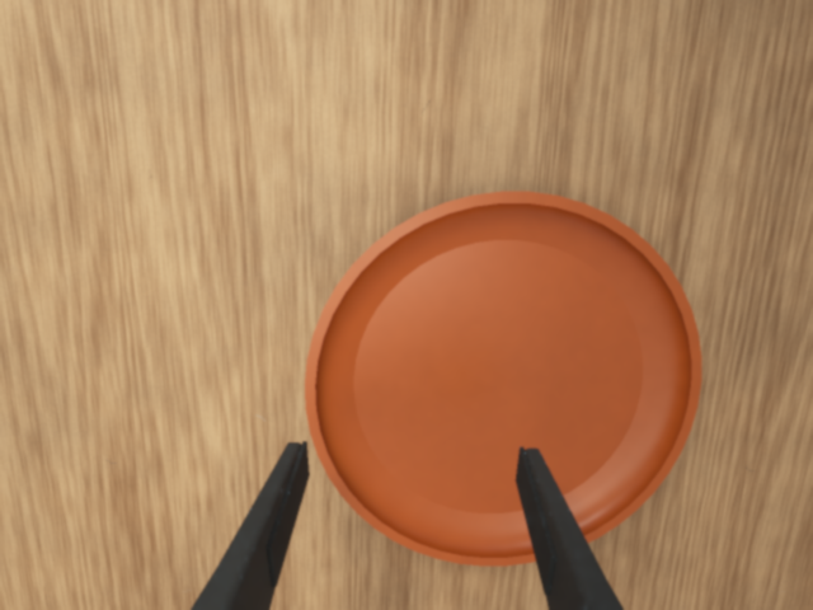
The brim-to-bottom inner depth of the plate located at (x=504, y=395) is 0.3 inches.
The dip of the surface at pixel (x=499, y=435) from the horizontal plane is 0 deg.
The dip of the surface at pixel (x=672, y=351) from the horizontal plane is 33 deg.
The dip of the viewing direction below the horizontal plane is 77 deg.
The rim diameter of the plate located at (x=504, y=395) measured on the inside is 5.0 inches.
